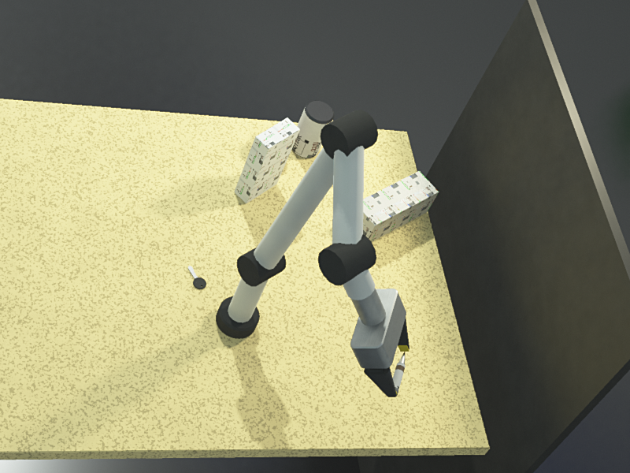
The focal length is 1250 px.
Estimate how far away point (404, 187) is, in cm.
266.9
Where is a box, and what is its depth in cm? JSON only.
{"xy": [266, 160], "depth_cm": 251.3}
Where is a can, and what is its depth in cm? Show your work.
Pixel: (312, 128)
Opposite edges: (300, 155), (323, 102)
Size in the image = sqrt((323 - 300)^2 + (155 - 102)^2) = 58 px
Actual size: about 13.1 cm
Depth = focal length * actual size / size in the image = 1250 * 13.1 / 58 = 282.3 cm
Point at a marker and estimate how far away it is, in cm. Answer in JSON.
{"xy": [399, 372], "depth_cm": 209.3}
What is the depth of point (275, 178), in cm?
263.2
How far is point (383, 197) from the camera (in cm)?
263.4
